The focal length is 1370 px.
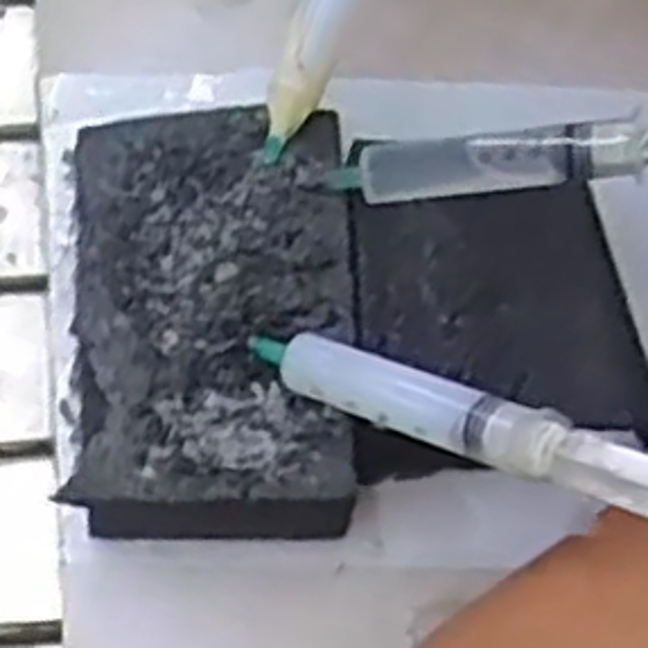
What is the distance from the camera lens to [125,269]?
396mm

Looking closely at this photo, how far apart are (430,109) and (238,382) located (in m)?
0.149

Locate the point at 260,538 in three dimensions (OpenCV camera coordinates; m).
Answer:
(-0.018, 0.063, 0.397)

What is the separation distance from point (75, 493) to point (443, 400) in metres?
0.101

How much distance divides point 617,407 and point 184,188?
14.4 centimetres

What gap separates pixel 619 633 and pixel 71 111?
251 mm

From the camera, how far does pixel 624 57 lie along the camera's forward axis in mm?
508

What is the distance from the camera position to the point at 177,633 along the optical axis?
0.384 metres

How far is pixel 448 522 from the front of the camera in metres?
0.407

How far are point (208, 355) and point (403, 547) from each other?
8.1 centimetres

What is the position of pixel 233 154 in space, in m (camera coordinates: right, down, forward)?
(-0.028, -0.052, 0.419)

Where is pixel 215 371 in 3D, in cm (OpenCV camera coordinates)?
(-3.1, 1.4, 38.8)

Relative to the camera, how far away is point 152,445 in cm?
37.2

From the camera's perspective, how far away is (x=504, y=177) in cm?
39.9

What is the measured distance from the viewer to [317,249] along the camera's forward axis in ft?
1.333

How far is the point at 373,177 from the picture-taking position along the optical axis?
41.0 cm

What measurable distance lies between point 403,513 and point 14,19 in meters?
0.258

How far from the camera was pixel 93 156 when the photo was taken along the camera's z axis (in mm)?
411
